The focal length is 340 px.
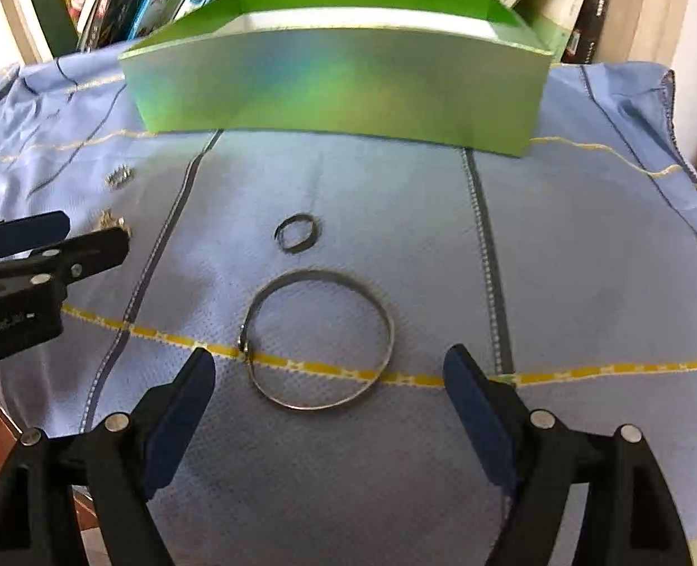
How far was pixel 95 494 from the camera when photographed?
4.4 centimetres

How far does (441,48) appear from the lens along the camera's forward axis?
13.9cm

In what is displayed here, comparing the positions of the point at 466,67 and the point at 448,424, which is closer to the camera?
the point at 448,424

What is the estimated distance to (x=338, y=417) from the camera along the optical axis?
117 millimetres

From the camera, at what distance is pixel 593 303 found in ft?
0.43

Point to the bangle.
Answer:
(319,341)

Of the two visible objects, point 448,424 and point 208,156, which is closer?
point 448,424

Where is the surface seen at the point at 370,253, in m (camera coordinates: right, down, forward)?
(0.010, -0.013, 0.154)

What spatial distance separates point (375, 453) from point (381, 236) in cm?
9.6

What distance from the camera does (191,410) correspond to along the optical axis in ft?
0.29

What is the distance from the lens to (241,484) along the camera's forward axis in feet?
0.34

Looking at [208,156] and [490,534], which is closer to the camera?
[490,534]

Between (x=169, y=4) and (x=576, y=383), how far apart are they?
53.3 centimetres

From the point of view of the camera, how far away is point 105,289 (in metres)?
0.15

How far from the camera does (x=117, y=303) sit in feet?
0.47

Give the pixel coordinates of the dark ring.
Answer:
(298, 233)

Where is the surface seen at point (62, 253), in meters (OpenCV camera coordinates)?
(-0.110, -0.009, 0.098)

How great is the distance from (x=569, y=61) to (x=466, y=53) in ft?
0.93

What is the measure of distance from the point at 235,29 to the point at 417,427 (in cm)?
39.6
